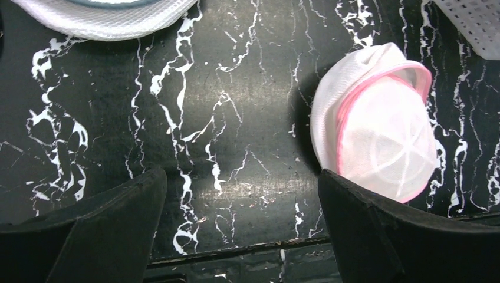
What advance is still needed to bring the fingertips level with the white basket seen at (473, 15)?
23.8 centimeters
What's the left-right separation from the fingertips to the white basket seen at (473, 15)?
Right by 28.2 centimeters
